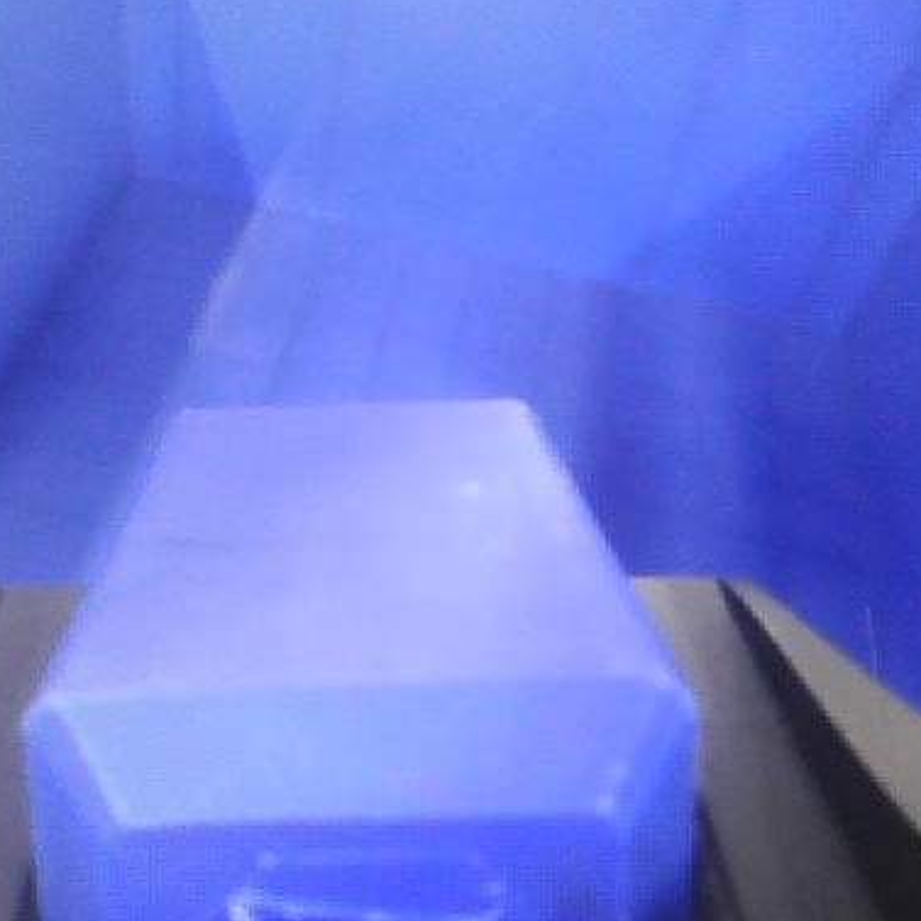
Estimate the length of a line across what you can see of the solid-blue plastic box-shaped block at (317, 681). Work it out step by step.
Actual span ≈ 3.8 cm
Edges: (50, 681), (680, 681)
Apparent span = 680 − 50 = 630 px
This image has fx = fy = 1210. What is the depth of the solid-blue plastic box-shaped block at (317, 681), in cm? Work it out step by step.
Distance from the camera = focal length × actual span ÷ apparent span = 1210 × 3.8 ÷ 630 = 7.3 cm
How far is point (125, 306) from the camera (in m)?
0.47
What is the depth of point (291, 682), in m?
0.07
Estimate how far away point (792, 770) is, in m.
0.08
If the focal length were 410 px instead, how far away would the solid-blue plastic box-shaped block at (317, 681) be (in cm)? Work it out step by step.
Distance from the camera = focal length × actual span ÷ apparent span = 410 × 3.8 ÷ 630 = 2.5 cm
